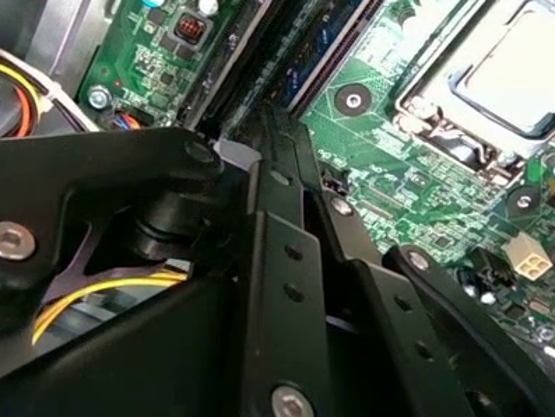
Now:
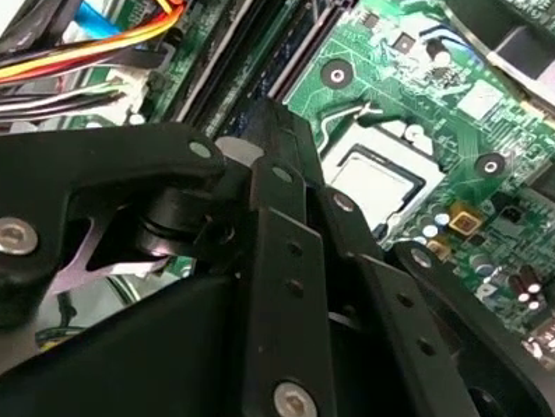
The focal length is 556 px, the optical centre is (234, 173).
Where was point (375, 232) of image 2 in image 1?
[540, 127]
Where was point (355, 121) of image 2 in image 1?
out of view
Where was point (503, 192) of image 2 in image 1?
out of view
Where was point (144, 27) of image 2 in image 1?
out of view
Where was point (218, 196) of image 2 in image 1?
on the gripper
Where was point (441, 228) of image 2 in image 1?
out of view
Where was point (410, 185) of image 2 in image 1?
out of view
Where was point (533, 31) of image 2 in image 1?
out of view
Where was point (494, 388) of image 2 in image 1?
on the gripper
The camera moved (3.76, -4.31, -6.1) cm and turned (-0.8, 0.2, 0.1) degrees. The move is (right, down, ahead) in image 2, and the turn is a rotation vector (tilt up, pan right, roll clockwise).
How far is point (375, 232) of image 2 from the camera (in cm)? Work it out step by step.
In image 1: (540, 127)
Lens distortion: small
With the camera's turn undone = (540, 127) rotated by (0.8, -0.2, -0.1) degrees = (538, 119)
Shift in x = 538 − 375 = 163 px
Pixels from centre = 538 − 234 = 304 px
Depth = (focal length × move right − pixels from centre × move ahead) / shift = (556 × 3.76 − 304 × (-6.1)) / 163 = (2090.56 − (-1854.4)) / 163 = 3944.96 / 163 = 24.2 cm
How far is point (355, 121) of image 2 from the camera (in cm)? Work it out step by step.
In image 1: out of view, so can't triangulate
Depth ≈ 21.2 cm
